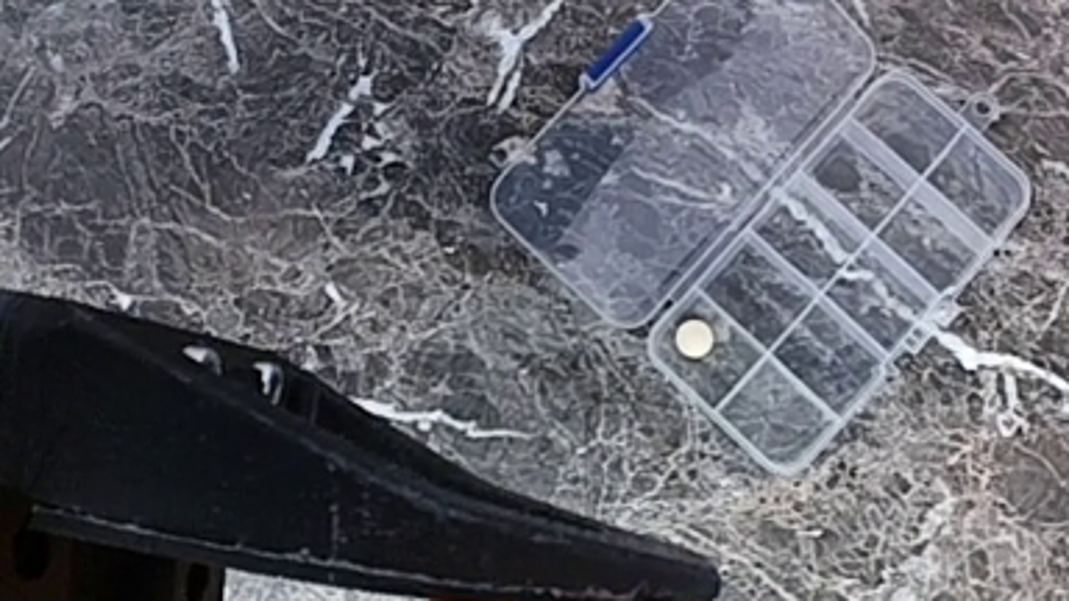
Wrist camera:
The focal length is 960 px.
Operator: Is the width of the organiser box at pixel (928, 190) too great for fingers that open to 30 centimetres? Reply YES or NO.
Robot: NO
Operator: Keeping the camera still, which direction would the organiser box at pixel (928, 190) have to move to be centred left-to-right in the image? Answer left or right.
Robot: left
